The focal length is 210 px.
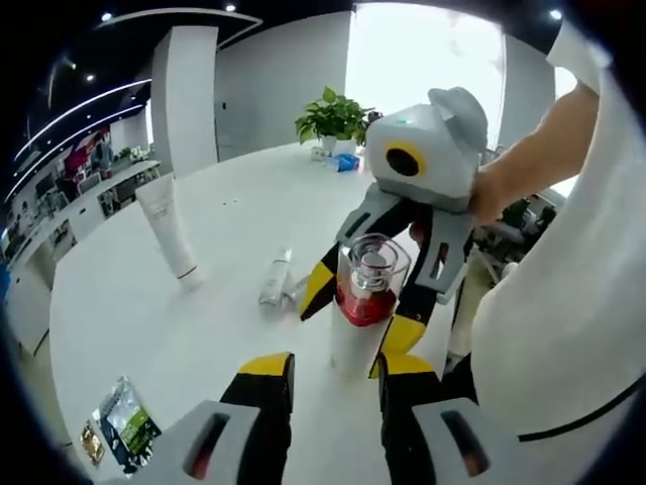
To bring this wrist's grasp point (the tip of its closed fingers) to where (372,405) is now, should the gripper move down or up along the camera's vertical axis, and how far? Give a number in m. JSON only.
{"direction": "down", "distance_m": 0.108}

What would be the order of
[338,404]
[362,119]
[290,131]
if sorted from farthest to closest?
1. [290,131]
2. [362,119]
3. [338,404]

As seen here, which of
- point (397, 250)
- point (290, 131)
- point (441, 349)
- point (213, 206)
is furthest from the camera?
point (290, 131)

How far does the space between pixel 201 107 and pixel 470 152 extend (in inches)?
114.45

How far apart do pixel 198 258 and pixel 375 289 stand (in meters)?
0.368

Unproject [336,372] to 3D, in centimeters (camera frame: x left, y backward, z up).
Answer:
(-0.5, -21.5, -13.0)

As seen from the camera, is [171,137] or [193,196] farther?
[171,137]

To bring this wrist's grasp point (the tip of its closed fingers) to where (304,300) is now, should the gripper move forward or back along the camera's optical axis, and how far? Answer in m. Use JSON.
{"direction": "forward", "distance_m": 0.043}

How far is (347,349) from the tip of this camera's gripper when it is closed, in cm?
5.1

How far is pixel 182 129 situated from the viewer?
1683 mm

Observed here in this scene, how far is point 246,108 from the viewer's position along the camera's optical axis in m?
2.390

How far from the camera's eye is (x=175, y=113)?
1489mm

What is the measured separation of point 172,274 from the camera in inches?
12.36

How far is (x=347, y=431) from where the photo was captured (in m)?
0.161

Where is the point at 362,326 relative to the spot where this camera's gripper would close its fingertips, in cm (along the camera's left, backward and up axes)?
(-2.4, -1.7, 0.2)

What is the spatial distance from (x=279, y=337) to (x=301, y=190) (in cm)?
48.3

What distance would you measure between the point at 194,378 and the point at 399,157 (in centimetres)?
30.0

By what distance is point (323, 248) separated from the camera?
1.296 feet

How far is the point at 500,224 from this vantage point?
111.6 cm

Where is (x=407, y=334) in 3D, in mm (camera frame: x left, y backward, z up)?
(-46, -119, -48)

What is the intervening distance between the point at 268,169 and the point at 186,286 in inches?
26.21

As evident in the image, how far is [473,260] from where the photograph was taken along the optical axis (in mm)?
1628

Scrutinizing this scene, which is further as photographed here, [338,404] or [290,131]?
[290,131]

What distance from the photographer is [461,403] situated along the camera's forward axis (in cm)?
5.3

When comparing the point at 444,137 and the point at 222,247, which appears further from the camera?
the point at 222,247

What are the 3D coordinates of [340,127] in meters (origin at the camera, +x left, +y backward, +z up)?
(-0.036, -0.839, 0.578)

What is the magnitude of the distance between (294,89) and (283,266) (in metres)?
2.753
